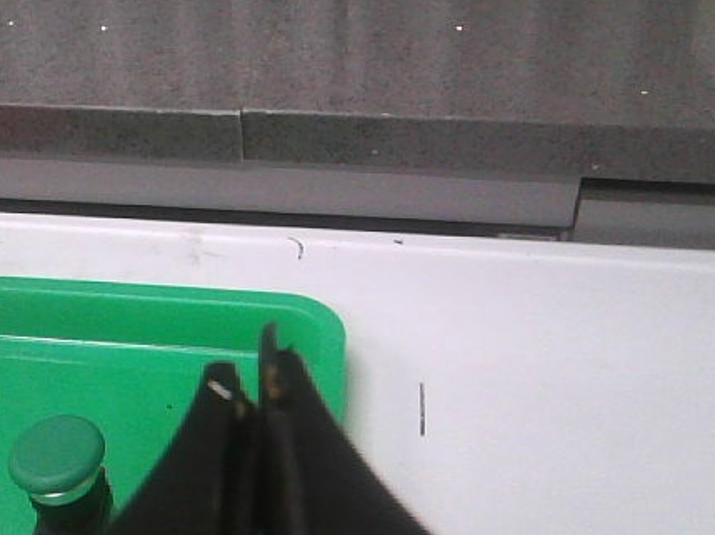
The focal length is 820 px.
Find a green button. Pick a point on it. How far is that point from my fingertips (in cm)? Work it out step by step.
Where the fingertips would meet: pixel (261, 422), depth: about 11.7 cm
Green button: pixel (57, 454), depth: about 32.3 cm
Ahead = object depth - fingertip depth = 32.3 - 11.7 = 20.6 cm
Right of the fingertips: about -7.4 cm
Down from the fingertips: about 6.9 cm
Distance = sqrt(ahead^2 + right^2 + down^2) = sqrt(20.6^2 + (-7.4)^2 + 6.9^2) = 23.0 cm
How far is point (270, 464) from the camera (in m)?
0.089
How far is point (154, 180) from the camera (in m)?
0.597
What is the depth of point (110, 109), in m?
0.560
